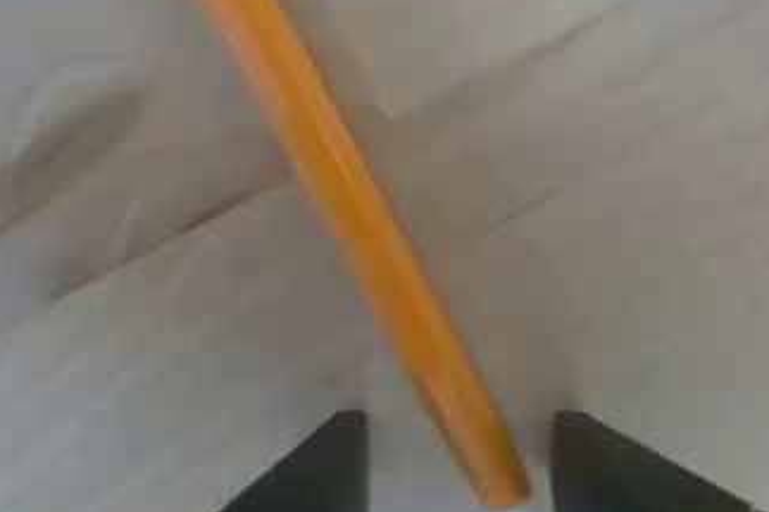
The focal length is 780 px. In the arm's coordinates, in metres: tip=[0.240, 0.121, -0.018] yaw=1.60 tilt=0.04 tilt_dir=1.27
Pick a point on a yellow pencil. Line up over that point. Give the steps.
Yellow pencil: at (324, 158)
Going straight down, the gripper lands at: (445, 453)
Offset right in the image ≈ -0.016 m
Offset up in the image ≈ 0.042 m
Image right, in the arm's axes = (cos(yaw), sin(yaw)) = (cos(1.60), sin(1.60)) = (-0.029, 1.000)
Image up, in the arm's axes = (-sin(yaw), cos(yaw)) = (-1.000, -0.029)
Move = offset right × image right + offset up × image up = -0.016 × (-0.029, 1.000) + 0.042 × (-1.000, -0.029) = (-0.042, -0.017) m
Target = tip + move = (0.240, 0.121) + (-0.042, -0.017) = (0.198, 0.104) m
Length of the move = √((-0.042)² + (-0.017)²) = 0.045 m
Lined up to begin with (within 0.02 m)? 0.045 ≥ 0.02, so no
